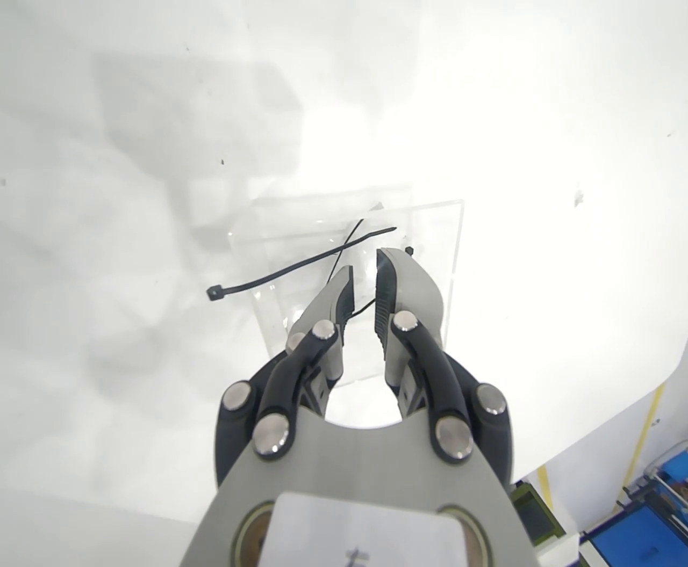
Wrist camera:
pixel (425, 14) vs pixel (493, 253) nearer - pixel (425, 14)
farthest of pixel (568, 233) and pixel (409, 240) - pixel (568, 233)
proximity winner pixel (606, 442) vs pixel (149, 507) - pixel (149, 507)
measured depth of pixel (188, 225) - 114 mm
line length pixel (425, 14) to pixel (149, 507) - 375 mm
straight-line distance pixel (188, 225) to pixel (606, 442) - 4143 mm
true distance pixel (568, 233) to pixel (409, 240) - 138 mm
